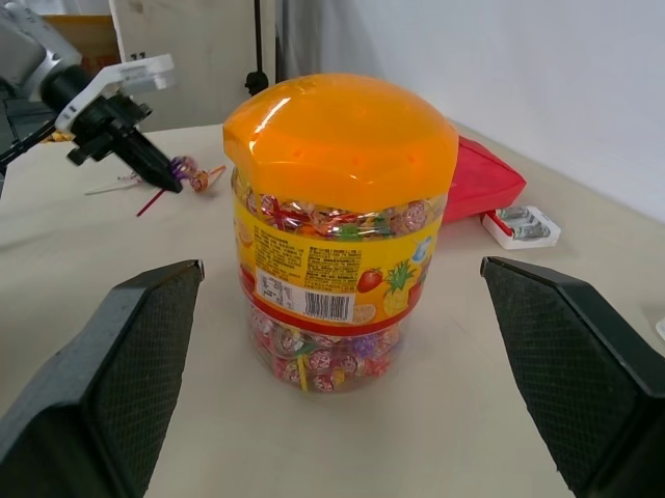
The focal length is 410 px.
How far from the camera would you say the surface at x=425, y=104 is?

252 mm.

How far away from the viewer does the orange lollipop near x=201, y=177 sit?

551 mm.

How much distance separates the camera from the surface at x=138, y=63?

374 mm.

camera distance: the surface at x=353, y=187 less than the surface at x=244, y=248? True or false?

True.

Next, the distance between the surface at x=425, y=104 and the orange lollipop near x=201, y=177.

376 mm.

